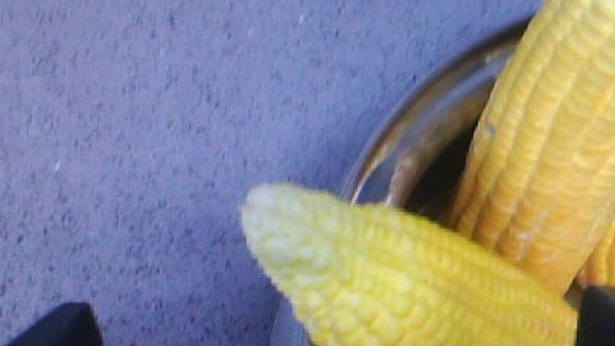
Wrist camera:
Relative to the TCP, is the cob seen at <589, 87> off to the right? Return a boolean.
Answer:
True
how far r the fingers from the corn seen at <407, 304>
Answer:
52mm
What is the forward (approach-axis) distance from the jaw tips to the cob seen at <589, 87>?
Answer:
79mm
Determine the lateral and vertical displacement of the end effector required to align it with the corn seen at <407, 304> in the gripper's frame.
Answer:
16mm right / 23mm down
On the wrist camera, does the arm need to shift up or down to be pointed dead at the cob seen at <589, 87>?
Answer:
Up
